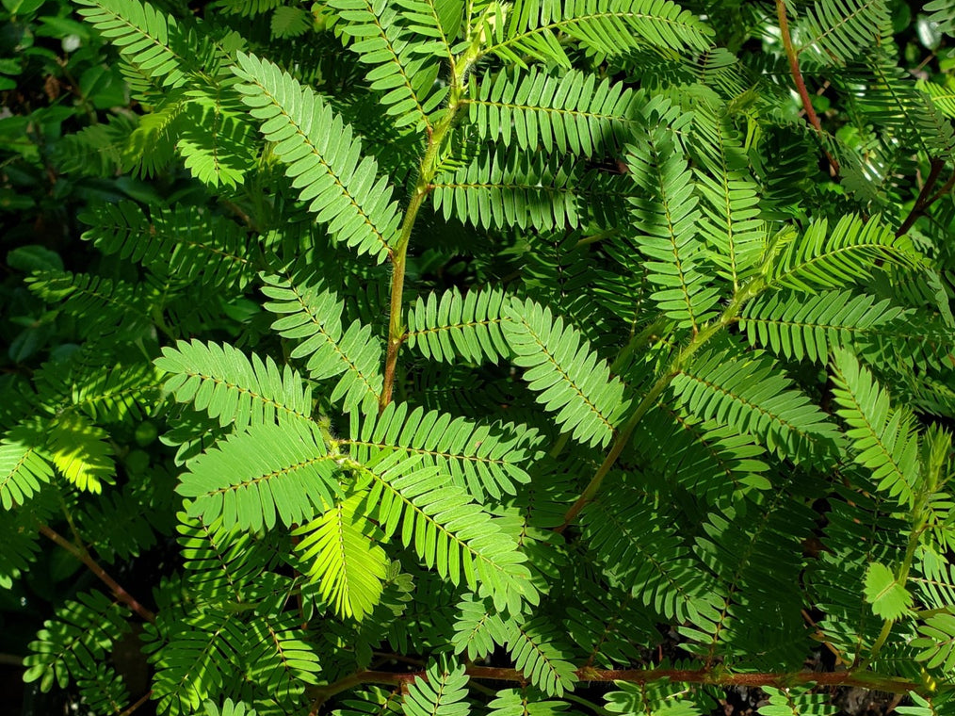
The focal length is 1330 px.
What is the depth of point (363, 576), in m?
0.285
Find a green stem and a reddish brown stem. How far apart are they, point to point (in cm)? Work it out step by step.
Green stem: pixel (412, 216), depth ~ 29.5 cm
Reddish brown stem: pixel (728, 677), depth ~ 31.7 cm
Gap in the image plane ~ 12.7 cm
Depth gap = 31.7 - 29.5 = 2.2 cm
Straight-line distance = sqrt(gap in the image plane**2 + depth gap**2) = sqrt(12.7**2 + 2.2**2) = 12.9 cm
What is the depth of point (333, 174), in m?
0.298
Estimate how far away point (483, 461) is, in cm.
30.1
